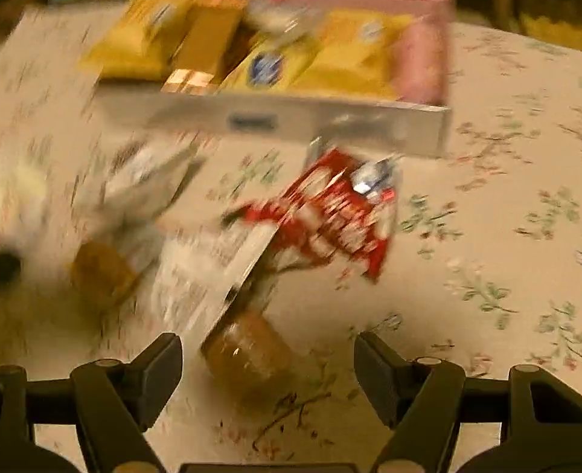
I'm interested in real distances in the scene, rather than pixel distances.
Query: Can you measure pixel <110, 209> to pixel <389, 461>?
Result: 25.1 centimeters.
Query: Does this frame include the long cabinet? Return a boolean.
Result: False
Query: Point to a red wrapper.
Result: <331, 220>
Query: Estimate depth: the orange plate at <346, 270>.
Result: Not in view.
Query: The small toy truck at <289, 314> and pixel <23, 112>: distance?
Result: Not visible.
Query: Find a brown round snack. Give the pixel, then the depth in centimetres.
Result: <249, 361>, 21.6 centimeters
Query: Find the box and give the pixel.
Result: <427, 50>
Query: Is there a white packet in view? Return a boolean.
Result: True
